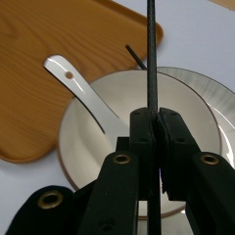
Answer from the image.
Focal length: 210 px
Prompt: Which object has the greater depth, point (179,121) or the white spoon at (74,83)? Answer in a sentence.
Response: Seen from the camera, of point (179,121) and the white spoon at (74,83) the further one is the white spoon at (74,83).

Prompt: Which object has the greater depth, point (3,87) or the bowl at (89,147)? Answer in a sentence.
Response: Seen from the camera, of point (3,87) and the bowl at (89,147) the further one is point (3,87).

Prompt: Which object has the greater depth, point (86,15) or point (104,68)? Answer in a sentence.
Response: Seen from the camera, of point (86,15) and point (104,68) the further one is point (86,15).

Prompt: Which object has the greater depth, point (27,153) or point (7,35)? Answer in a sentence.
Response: Seen from the camera, of point (27,153) and point (7,35) the further one is point (7,35).

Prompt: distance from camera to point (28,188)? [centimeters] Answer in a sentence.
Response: From where the picture was taken, point (28,188) is about 20.2 cm away.

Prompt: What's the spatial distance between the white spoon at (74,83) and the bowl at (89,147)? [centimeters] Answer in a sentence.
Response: The straight-line distance between the white spoon at (74,83) and the bowl at (89,147) is 4.8 cm.

